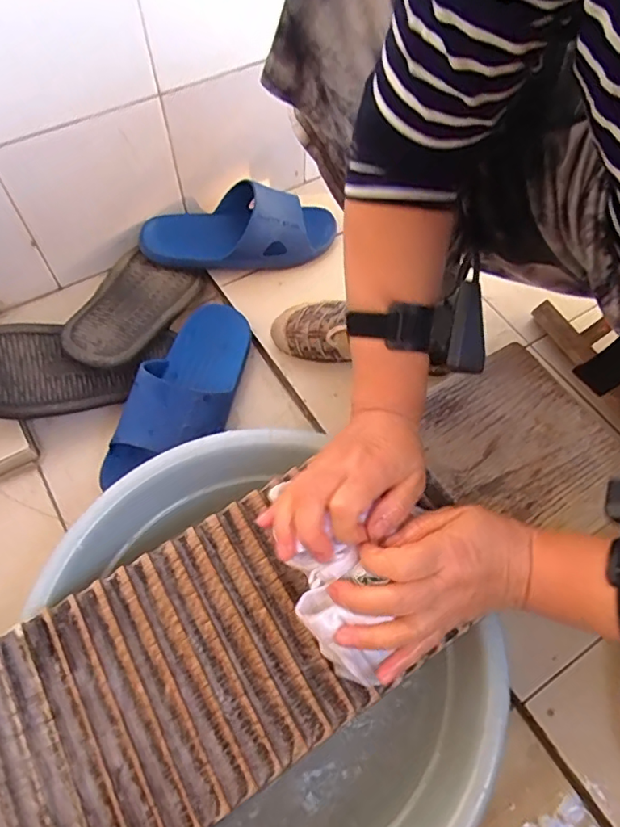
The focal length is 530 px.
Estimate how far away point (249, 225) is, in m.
0.71
